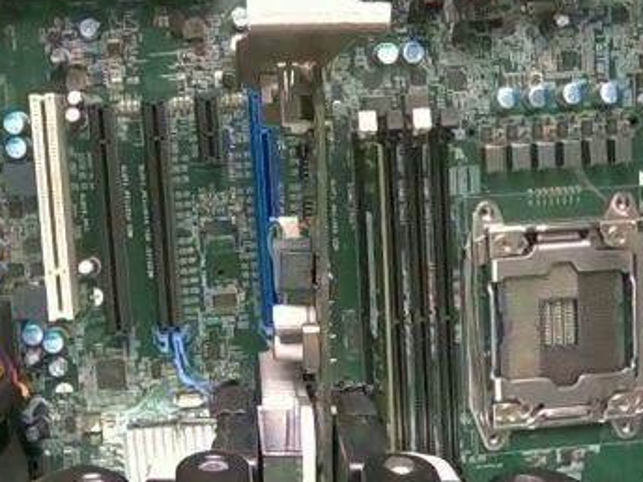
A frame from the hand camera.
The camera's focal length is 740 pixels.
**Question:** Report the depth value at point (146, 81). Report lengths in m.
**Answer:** around 0.277 m

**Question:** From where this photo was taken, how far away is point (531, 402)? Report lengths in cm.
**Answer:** around 31.0 cm

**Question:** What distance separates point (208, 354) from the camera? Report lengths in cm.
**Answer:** around 29.4 cm

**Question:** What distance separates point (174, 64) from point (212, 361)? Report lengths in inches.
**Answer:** around 4.7 in

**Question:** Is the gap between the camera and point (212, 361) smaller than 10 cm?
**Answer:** no

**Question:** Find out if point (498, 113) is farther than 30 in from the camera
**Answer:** no

